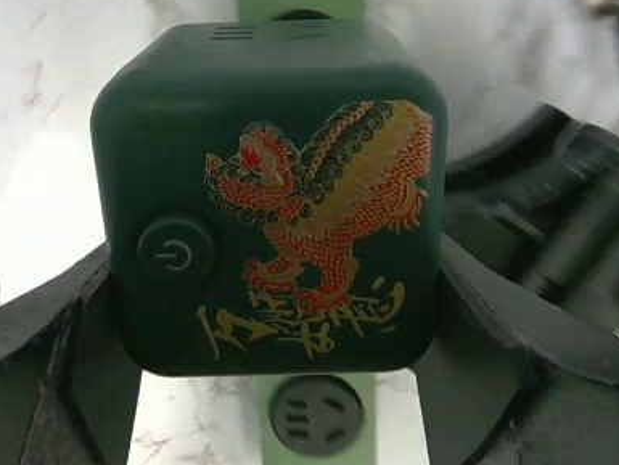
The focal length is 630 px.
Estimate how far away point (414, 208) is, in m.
0.10
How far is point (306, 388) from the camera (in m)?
0.23
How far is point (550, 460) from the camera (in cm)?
6.9
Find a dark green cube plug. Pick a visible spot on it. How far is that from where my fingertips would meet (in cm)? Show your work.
Where the fingertips would meet: pixel (280, 239), depth ≈ 14.9 cm
Dark green cube plug: pixel (269, 153), depth ≈ 10.1 cm
Forward = object depth - fingertip depth = 10.1 - 14.9 = -4.8 cm
Right of the fingertips ≈ -0.1 cm
Down from the fingertips ≈ -2.0 cm
Straight-line distance = √(forward² + right² + down²) = √((-4.8)² + (-0.1)² + (-2.0)²) = 5.2 cm
